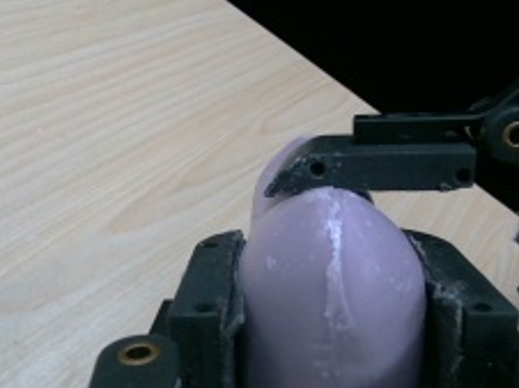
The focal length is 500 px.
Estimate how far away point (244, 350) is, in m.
0.083
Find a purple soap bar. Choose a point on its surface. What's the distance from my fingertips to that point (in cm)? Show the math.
Where the fingertips would meet: at (322, 269), depth ≈ 11.4 cm
Purple soap bar: at (331, 281), depth ≈ 7.4 cm
Ahead = object depth − fingertip depth = 7.4 − 11.4 = -4.0 cm
Right of the fingertips ≈ -0.2 cm
Down from the fingertips ≈ -0.1 cm
Total distance = √(ahead² + right² + down²) = √((-4.0)² + (-0.2)² + (-0.1)²) = 4.0 cm
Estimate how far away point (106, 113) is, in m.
0.313
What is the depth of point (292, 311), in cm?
7.6
